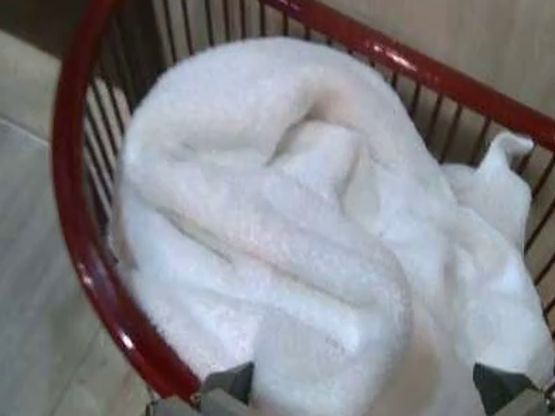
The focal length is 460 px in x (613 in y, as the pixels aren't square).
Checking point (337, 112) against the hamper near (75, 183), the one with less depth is the hamper near (75, 183).
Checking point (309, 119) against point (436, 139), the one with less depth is point (309, 119).
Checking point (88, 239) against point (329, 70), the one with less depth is point (88, 239).
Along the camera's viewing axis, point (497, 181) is 0.330 m out.
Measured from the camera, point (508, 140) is 0.333 m away.
